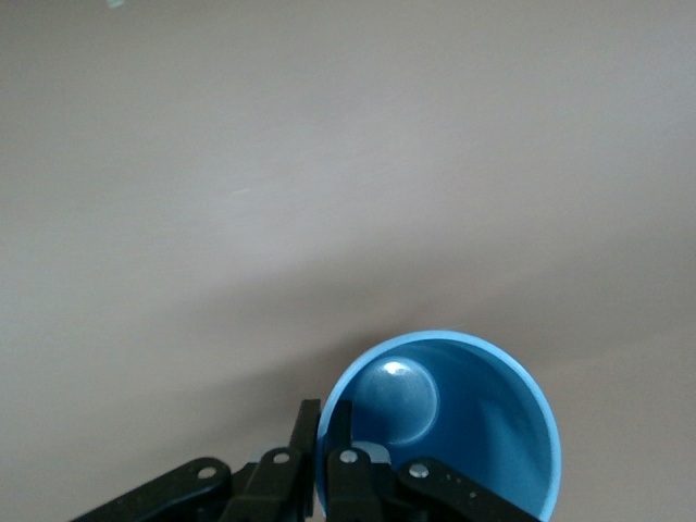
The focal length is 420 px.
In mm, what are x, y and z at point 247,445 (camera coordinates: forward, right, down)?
(298, -74, 128)

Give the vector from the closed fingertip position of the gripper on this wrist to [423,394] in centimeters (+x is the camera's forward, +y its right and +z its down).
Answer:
(5.7, 4.8, 0.5)

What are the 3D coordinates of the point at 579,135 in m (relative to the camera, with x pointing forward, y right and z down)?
(0.292, 0.159, -0.091)

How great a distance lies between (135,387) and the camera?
0.951 ft

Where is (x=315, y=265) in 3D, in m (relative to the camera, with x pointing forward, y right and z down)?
(0.290, -0.024, 0.000)

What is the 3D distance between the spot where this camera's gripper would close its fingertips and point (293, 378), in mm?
137

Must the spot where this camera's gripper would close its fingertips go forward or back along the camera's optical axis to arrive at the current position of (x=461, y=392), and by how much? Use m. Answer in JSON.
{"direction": "forward", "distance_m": 0.027}

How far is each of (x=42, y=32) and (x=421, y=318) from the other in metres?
0.309

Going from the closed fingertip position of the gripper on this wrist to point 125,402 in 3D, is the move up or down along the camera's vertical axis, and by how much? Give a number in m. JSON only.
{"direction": "down", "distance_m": 0.033}

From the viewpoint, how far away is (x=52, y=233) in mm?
278

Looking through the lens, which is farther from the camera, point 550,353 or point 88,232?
point 550,353

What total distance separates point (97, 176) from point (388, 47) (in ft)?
0.695

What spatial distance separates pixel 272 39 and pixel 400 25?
0.086m

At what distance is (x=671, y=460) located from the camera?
0.317m

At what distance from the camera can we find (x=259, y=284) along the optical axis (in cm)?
28.9

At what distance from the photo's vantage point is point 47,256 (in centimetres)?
27.9

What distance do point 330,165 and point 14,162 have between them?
8.10 inches

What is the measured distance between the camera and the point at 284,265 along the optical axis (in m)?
0.289

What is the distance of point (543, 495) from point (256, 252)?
0.215 metres

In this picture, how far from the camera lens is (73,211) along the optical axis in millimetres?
278

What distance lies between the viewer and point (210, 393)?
0.293 m

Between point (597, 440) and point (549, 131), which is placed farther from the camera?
point (597, 440)

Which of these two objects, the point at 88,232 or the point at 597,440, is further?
the point at 597,440

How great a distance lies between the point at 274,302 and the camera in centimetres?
29.1

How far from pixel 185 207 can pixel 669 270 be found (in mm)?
347
